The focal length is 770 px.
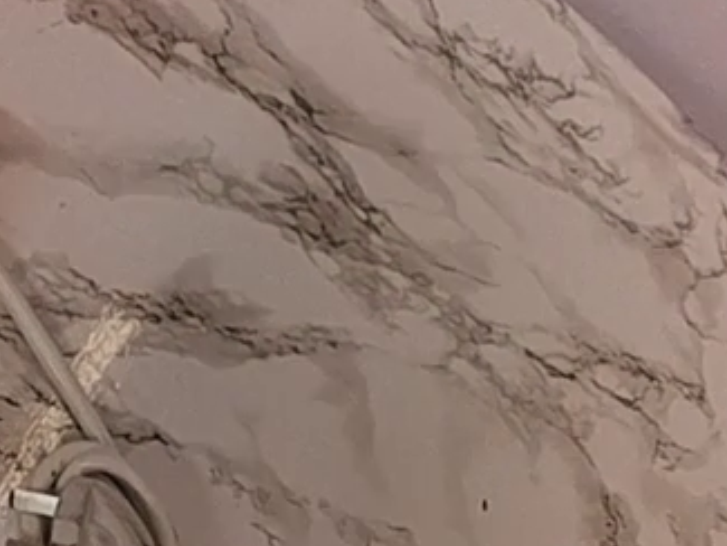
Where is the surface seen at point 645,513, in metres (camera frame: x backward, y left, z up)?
(-0.336, -0.134, -0.111)

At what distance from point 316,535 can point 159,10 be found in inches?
8.68

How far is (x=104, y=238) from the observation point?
26.3cm

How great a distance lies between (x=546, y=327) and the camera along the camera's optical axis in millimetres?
343

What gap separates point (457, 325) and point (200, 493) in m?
0.129

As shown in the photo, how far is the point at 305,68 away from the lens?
1.084ft

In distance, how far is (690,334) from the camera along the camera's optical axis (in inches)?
15.43

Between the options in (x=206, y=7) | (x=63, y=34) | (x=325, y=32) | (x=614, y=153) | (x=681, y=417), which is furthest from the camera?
(x=614, y=153)

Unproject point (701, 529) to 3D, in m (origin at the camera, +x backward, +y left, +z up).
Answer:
(-0.351, -0.172, -0.126)

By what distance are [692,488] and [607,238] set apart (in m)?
0.135

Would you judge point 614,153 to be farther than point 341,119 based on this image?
Yes

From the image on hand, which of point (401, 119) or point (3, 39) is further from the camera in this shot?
point (401, 119)

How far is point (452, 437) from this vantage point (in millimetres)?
302

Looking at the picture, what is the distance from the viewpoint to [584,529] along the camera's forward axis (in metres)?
0.316

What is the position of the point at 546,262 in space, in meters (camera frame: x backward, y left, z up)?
(-0.357, -0.086, 0.005)

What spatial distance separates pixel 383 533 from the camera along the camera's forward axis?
0.274 metres

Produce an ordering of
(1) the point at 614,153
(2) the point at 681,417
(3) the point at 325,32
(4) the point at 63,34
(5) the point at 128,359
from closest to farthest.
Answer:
(5) the point at 128,359 → (4) the point at 63,34 → (3) the point at 325,32 → (2) the point at 681,417 → (1) the point at 614,153

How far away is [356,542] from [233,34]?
21.3 centimetres

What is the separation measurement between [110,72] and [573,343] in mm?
234

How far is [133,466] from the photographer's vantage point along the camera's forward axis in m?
0.241

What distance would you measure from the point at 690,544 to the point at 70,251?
0.313 metres

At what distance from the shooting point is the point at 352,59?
0.345 m

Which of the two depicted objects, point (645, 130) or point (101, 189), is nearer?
point (101, 189)
